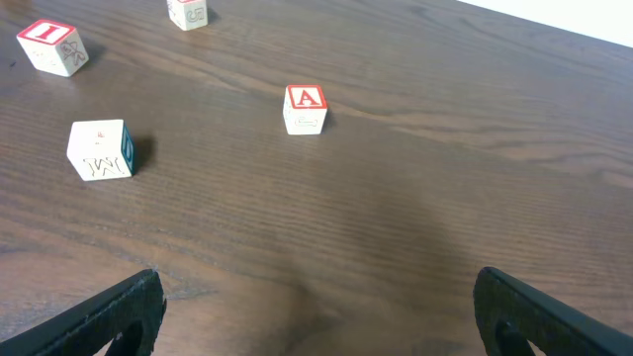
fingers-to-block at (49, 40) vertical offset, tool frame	6.5 centimetres up
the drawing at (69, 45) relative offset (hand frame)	20.2 centimetres left; 6.1 centimetres up; 20.9 centimetres forward
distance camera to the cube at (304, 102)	25.8 centimetres
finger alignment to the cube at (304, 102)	0.9 centimetres left; 1.8 centimetres up
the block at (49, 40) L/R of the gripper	left
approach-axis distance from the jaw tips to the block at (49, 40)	19.9 centimetres
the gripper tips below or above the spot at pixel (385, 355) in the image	above
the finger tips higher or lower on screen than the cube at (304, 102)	lower
